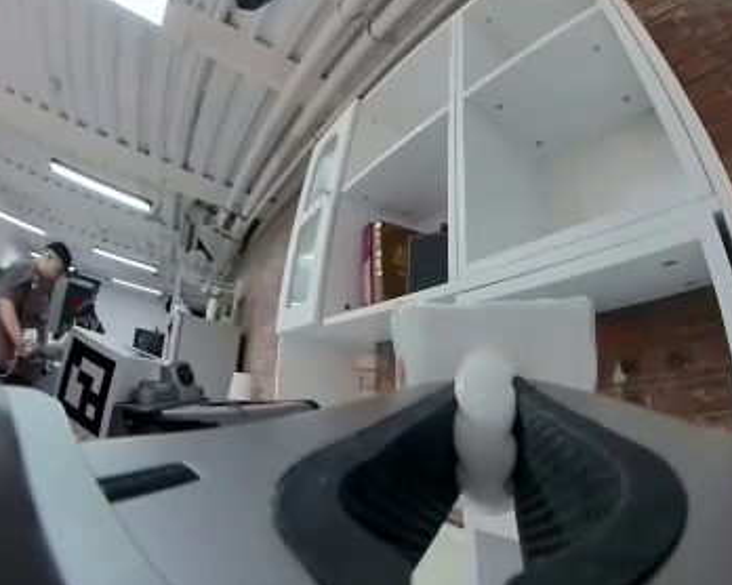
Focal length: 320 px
**Question:** How far is the point at (486, 426) from me, looking through this camera? In cm, please.
**Answer:** Estimated at 10.3 cm.

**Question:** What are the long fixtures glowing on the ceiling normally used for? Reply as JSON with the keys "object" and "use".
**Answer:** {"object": "ceiling light", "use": "lighting up the room"}

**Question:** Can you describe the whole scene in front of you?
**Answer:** My dark gripper fingers are holding a lumpy white object in front of a tall white shelving unit, which has a few books on one shelf and a brick wall behind it. On the left, a person in a dark cap stands near a white box with a black-and-white square marker, under a white ceiling with pipes and long lights.

**Question:** Can you tell me which is farther away, the point at (495, 333) or the point at (238, 318)?
**Answer:** The point at (238, 318) is farther.

**Question:** distance from the point at (486, 426) to the point at (495, 333)? In cm, please.
**Answer:** Looks like 3.5 cm.

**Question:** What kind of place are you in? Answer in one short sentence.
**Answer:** I'm indoors, in a room that looks like a workshop or lab.

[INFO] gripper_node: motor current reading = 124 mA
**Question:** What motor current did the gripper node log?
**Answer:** The gripper node logged a motor current of 124 mA.

